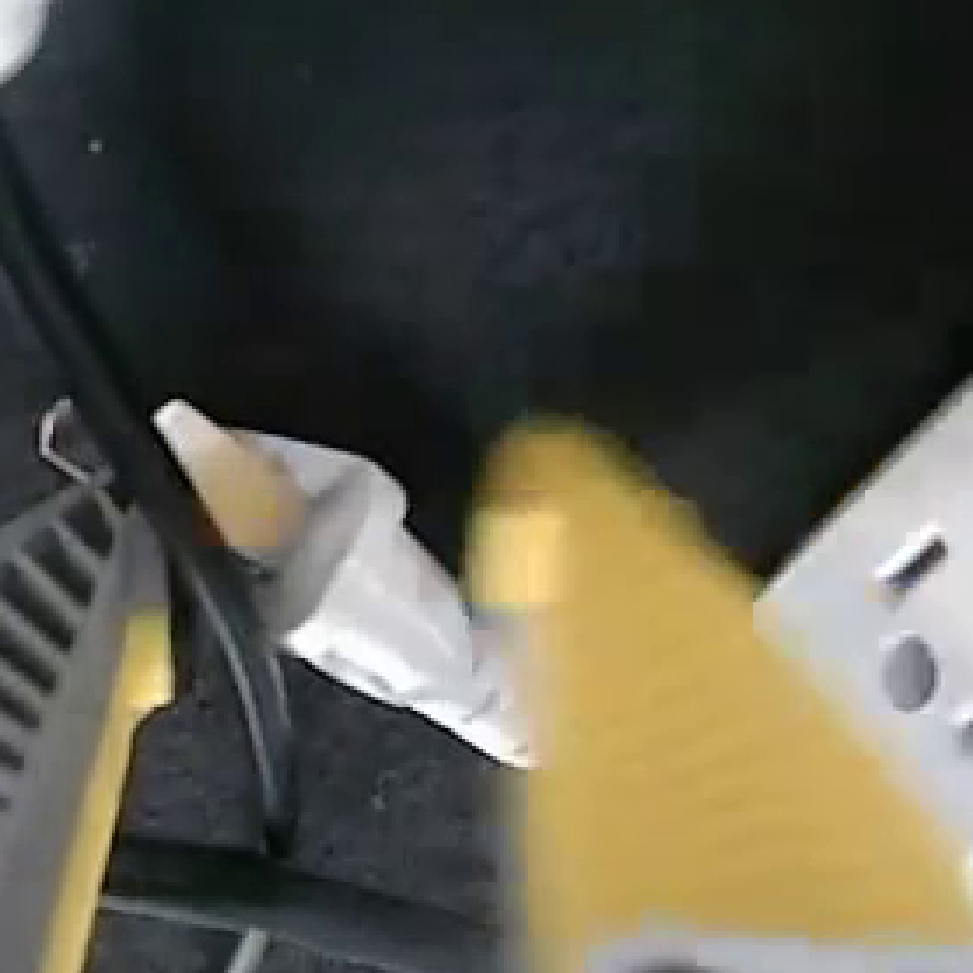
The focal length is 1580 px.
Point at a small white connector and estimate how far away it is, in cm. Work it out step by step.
Pixel: (355, 596)
Edge pixels: (276, 631), (412, 538)
Span in pixels = sqrt((412 - 276)^2 + (631 - 538)^2) = 165 px
Physical span ≈ 1.3 cm
Distance = focal length * physical span / span in pixels = 1580 * 1.3 / 165 = 12.4 cm
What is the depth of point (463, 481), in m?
0.128
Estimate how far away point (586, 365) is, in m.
0.119
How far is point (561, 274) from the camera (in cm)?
11.2
